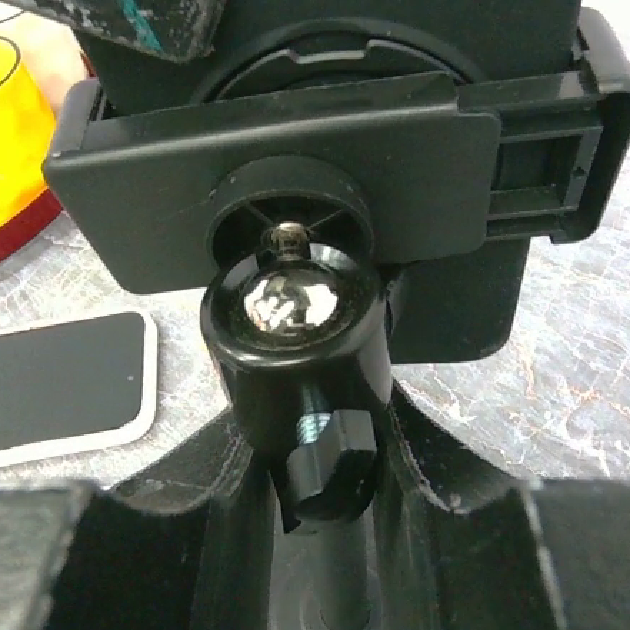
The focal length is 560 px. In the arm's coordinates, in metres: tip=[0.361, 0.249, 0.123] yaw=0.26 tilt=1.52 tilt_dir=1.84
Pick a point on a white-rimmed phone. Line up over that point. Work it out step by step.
White-rimmed phone: pixel (47, 389)
Where the gripper would land: (326, 382)
Offset right in the image ≈ -0.144 m
Offset up in the image ≈ 0.060 m
Image right, in the arm's axes = (cos(yaw), sin(yaw)) = (cos(0.26), sin(0.26)) = (0.966, 0.257)
Image up, in the arm's axes = (-sin(yaw), cos(yaw)) = (-0.257, 0.966)
Move = offset right × image right + offset up × image up = -0.144 × (0.966, 0.257) + 0.060 × (-0.257, 0.966) = (-0.155, 0.021) m
New position = tip + move = (0.361, 0.249) + (-0.155, 0.021) = (0.206, 0.270) m
Length of the move = √((-0.155)² + 0.021²) = 0.156 m
Already lined up (within 0.02 m)? 0.156 ≥ 0.02, so no
